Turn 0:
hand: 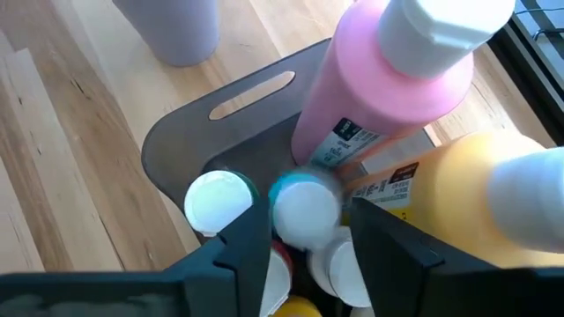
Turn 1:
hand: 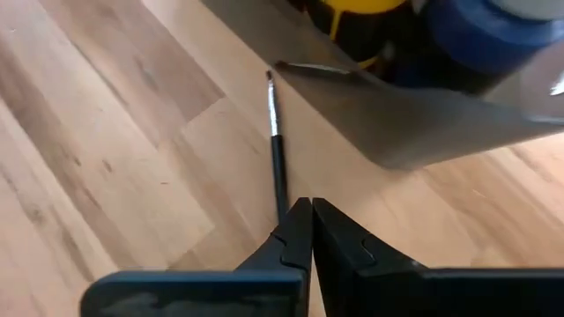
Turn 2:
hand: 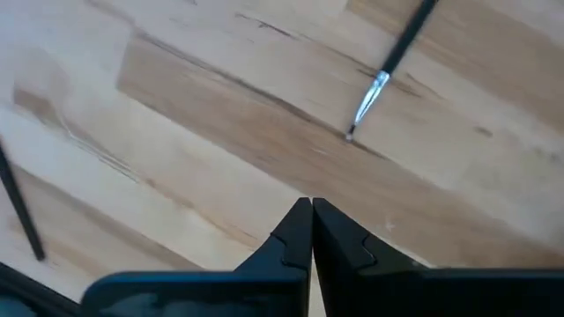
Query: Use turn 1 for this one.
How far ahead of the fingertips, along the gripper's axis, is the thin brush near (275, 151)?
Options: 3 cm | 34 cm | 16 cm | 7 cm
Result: 3 cm
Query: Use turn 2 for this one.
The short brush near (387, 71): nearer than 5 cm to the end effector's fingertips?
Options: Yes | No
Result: No
